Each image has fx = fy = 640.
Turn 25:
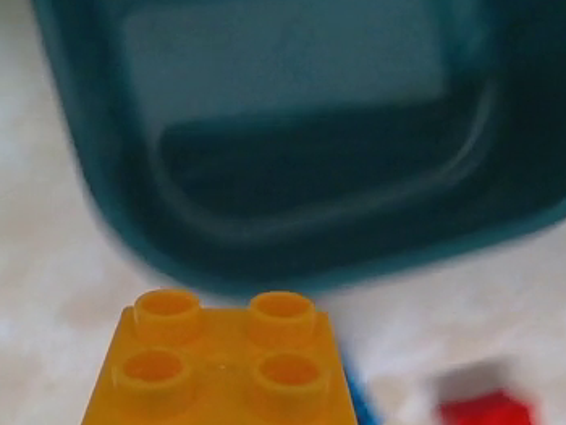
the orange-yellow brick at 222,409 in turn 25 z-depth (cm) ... 7.1
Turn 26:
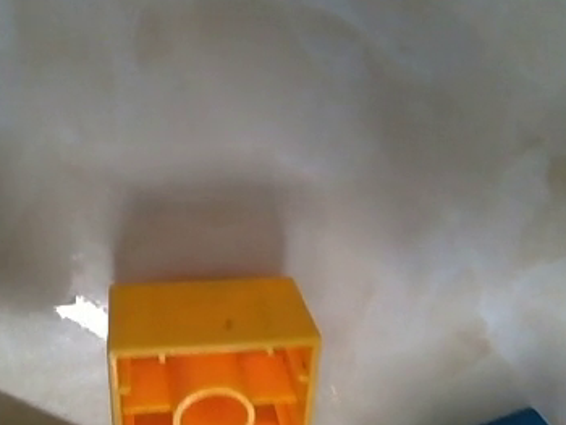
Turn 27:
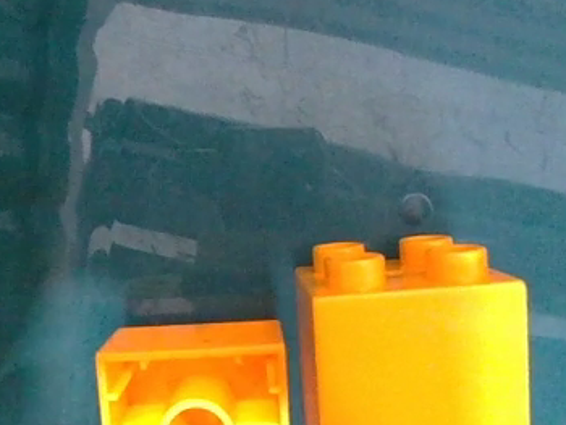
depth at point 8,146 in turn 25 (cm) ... 23.1
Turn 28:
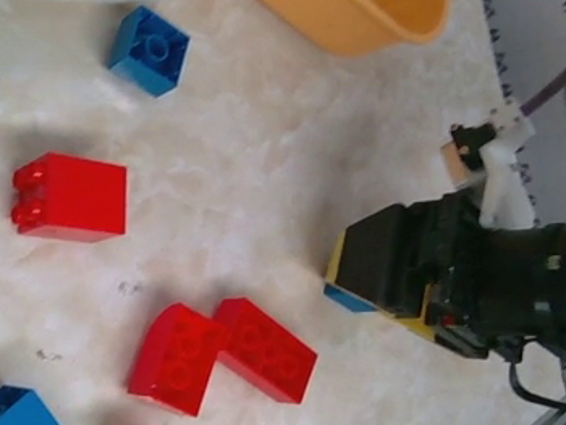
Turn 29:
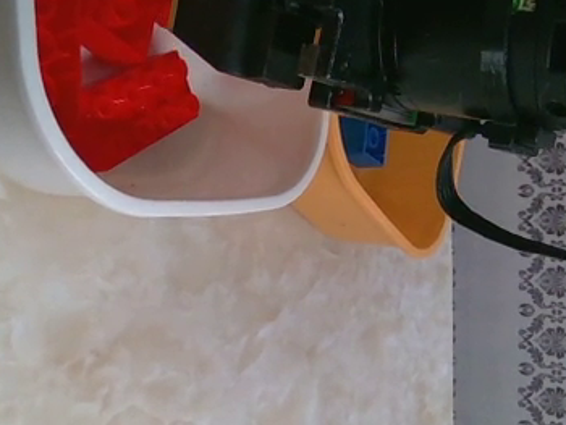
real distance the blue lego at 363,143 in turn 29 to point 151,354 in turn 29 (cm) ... 19.8
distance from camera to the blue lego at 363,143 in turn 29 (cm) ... 41.3
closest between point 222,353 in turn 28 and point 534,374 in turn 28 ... point 222,353 in turn 28
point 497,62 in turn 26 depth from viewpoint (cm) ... 10.8
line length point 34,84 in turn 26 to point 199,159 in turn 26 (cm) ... 2.8
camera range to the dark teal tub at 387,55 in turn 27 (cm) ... 12.6
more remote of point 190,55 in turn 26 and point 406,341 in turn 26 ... point 406,341 in turn 26
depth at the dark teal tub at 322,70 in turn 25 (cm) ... 24.5
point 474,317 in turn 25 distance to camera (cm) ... 25.7
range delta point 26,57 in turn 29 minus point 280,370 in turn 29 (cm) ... -21.0
